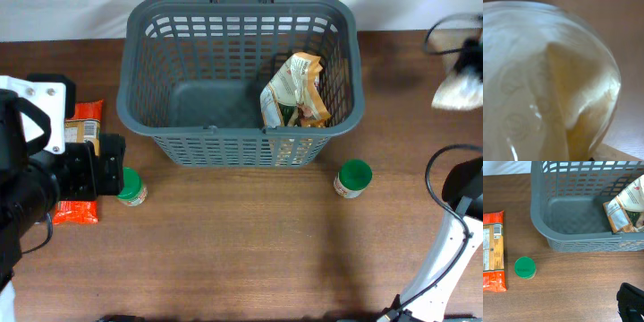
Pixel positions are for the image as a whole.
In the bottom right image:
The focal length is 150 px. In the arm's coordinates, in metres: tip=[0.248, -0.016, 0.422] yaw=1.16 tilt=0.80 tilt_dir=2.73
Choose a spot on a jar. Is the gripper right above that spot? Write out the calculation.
Jar: at (524, 268)
Where the gripper would land: (543, 293)
Gap right in the picture ≈ -0.059 m
Gap up in the picture ≈ 0.075 m
Picture right, in the arm's axes = (cos(yaw), sin(yaw)) = (cos(1.16), sin(1.16)) = (0.399, 0.917)
Picture up, in the arm's axes = (-sin(yaw), cos(yaw)) = (-0.917, 0.399)
Move = gap right * picture right + gap up * picture up = -0.059 * (0.399, 0.917) + 0.075 * (-0.917, 0.399) = (-0.092, -0.024) m
New position = tip + move = (0.248, -0.016) + (-0.092, -0.024) = (0.156, -0.040) m
Distance to move = sqrt((-0.092)^2 + (-0.024)^2) = 0.095 m
Lined up (within 0.02 m)? 0.095 >= 0.02, so no
